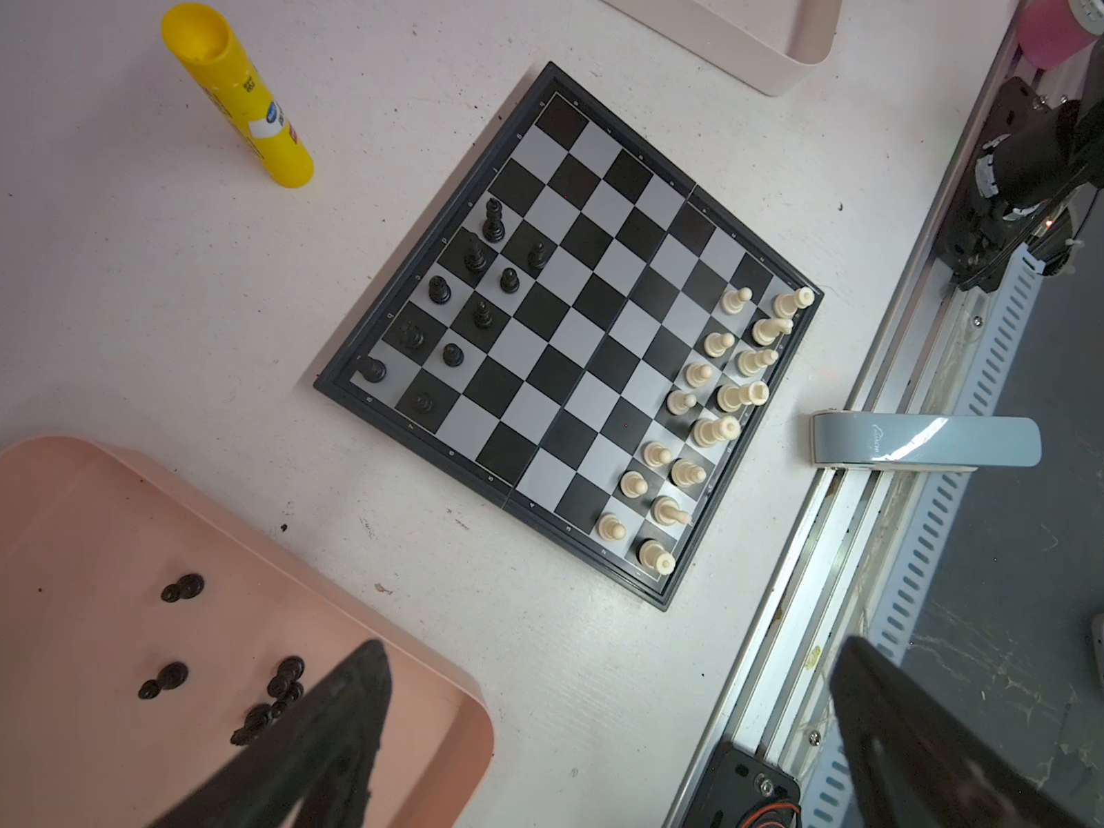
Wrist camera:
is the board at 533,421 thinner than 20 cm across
Nope.
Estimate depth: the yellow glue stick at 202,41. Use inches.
7.8 in.
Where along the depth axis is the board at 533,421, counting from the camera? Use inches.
11.4 in.
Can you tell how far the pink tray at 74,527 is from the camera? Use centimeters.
24.3 cm.
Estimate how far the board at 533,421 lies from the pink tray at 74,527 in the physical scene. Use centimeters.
24.4 cm.
